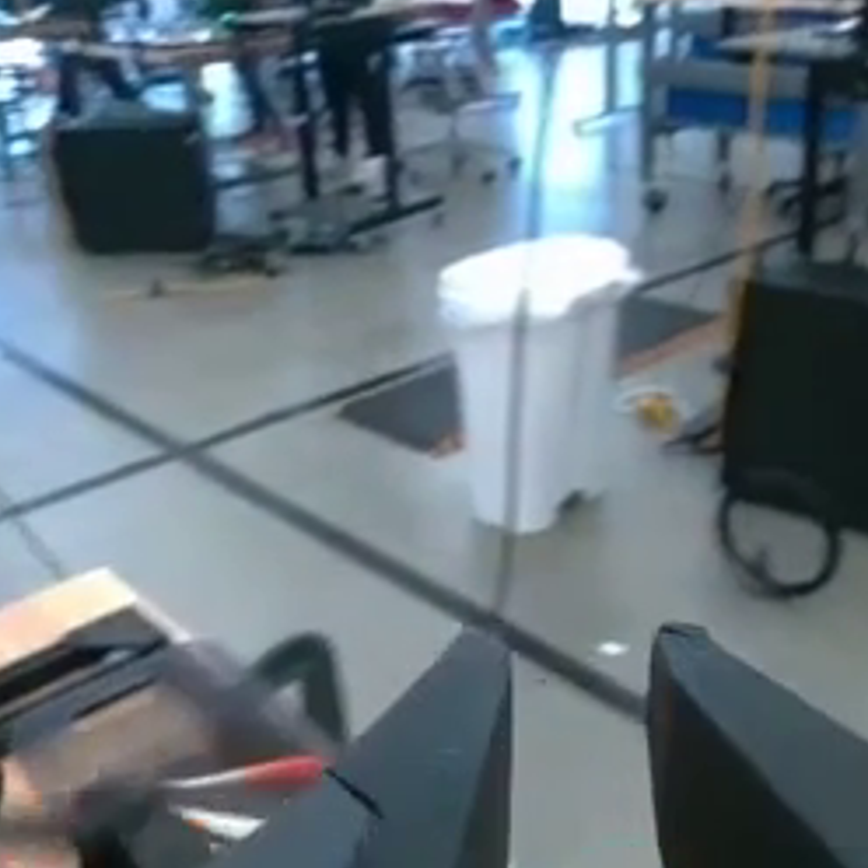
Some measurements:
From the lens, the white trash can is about 244.4 centimetres away.
